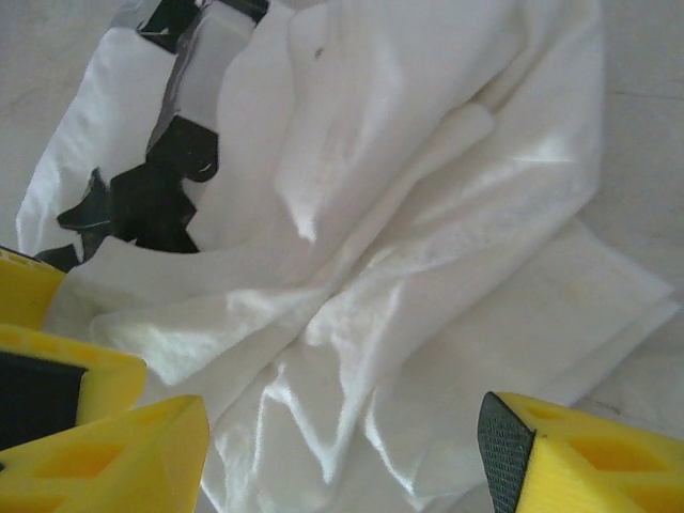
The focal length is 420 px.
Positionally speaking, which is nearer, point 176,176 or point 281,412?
point 281,412

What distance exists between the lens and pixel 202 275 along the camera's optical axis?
7.22 inches

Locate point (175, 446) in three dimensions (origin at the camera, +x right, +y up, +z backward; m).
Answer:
(-0.030, -0.036, -0.079)

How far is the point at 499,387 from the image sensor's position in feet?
0.52

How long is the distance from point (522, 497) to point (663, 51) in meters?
0.16

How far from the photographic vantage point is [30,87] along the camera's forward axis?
34.0cm

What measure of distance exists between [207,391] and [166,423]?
0.378ft

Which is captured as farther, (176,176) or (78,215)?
(78,215)

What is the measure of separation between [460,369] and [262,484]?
3.86 inches

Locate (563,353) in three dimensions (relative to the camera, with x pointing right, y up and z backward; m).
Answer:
(0.082, -0.035, -0.152)

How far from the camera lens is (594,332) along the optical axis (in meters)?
0.15

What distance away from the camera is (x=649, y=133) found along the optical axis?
0.15 m

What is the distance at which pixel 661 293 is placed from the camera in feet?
0.47

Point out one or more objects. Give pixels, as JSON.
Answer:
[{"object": "rumpled shirt", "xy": [428, 214]}]

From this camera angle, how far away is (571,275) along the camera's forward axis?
0.505ft

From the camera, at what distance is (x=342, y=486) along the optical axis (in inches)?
7.01

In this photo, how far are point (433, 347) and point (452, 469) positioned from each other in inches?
1.85

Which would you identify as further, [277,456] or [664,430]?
[277,456]
